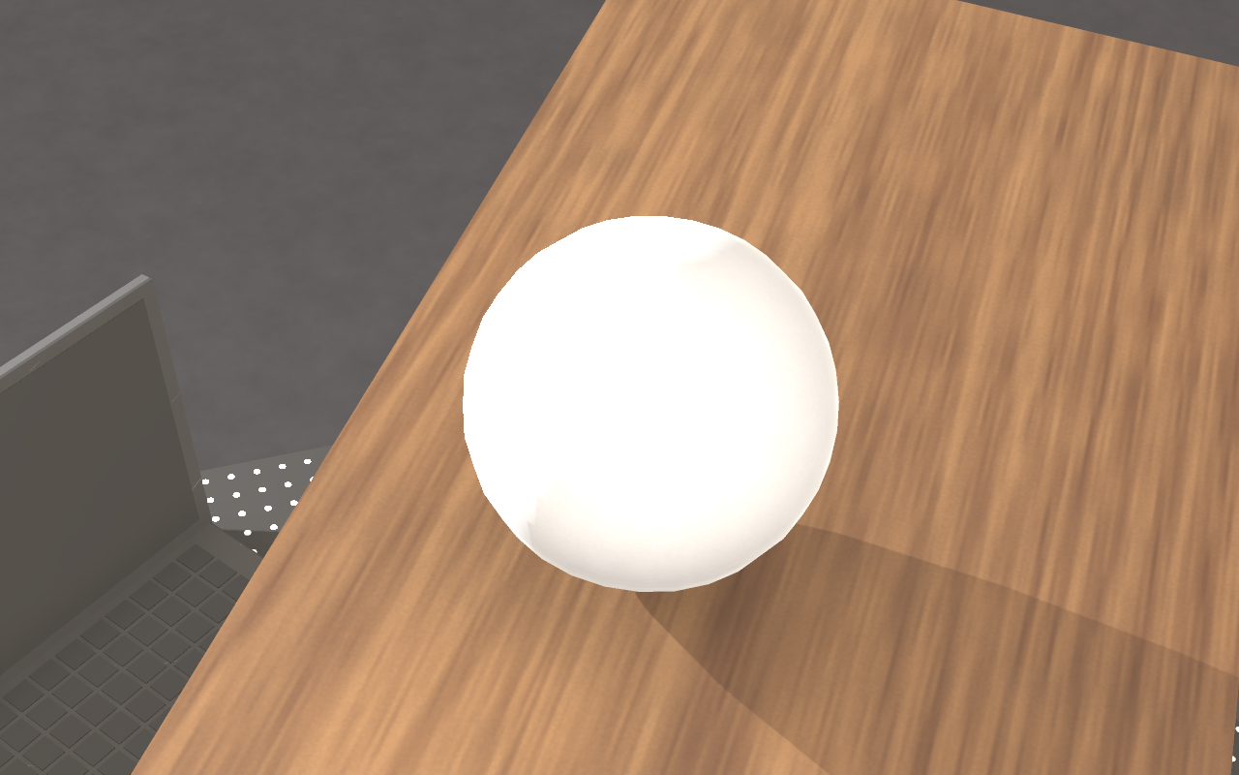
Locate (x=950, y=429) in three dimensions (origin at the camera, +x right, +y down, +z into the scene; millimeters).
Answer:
(68, 9, 381)

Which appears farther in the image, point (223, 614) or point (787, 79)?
point (223, 614)

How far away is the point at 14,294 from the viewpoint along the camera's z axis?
8.323 ft

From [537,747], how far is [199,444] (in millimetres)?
2114

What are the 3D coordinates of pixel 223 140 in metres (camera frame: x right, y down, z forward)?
(-0.602, -0.374, 2.821)

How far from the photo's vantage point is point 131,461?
3.517 ft

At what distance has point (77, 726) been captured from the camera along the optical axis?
103.4 centimetres

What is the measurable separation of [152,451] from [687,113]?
702 mm

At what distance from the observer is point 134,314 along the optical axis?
103.3 centimetres

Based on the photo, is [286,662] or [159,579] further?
[159,579]

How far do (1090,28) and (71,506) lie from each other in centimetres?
257.7

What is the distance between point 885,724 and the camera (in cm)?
32.6

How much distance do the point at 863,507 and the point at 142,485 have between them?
2.609ft

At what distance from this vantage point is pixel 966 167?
44.6 centimetres

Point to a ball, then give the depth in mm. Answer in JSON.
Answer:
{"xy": [650, 404], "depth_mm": 297}

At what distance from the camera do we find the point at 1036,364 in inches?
15.63

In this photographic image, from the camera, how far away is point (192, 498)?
112.7 centimetres

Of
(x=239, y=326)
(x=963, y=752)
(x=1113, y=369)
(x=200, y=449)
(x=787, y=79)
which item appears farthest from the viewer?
(x=239, y=326)
